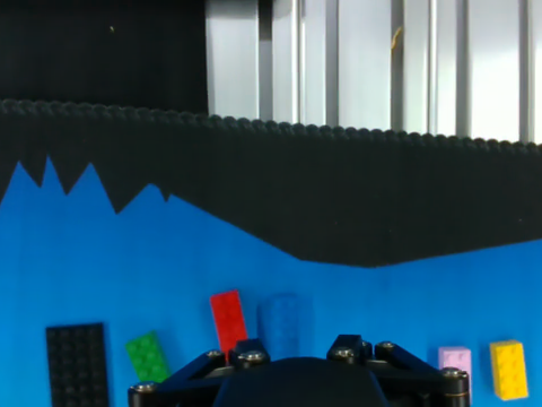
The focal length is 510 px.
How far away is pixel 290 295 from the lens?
306mm

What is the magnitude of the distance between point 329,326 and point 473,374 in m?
0.10

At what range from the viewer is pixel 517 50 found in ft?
1.01

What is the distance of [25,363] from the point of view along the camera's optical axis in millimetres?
303

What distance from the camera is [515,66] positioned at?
1.012ft

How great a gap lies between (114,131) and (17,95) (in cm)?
5.8

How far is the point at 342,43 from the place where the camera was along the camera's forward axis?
308 millimetres

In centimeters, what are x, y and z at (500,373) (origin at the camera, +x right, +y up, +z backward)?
(13.8, -10.2, -29.9)

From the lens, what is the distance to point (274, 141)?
306 millimetres

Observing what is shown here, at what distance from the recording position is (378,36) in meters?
0.31

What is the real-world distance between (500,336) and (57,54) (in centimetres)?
31.4

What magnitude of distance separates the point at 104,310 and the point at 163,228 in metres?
0.06

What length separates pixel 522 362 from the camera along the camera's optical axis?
0.979 feet

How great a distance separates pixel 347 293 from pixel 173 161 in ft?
0.43

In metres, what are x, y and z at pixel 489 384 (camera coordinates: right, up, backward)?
(0.135, -0.112, -0.307)

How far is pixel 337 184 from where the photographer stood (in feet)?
1.01

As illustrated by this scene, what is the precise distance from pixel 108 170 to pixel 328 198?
5.11 inches

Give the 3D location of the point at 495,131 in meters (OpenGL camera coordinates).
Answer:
(0.138, 0.044, -0.308)
